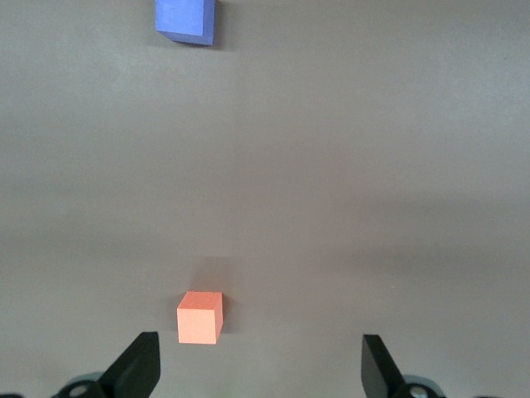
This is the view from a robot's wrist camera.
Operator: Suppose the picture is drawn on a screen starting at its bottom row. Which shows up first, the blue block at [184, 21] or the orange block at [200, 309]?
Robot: the orange block
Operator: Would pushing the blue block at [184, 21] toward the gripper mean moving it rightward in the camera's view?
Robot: yes
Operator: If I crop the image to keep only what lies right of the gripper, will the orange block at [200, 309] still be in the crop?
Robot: no
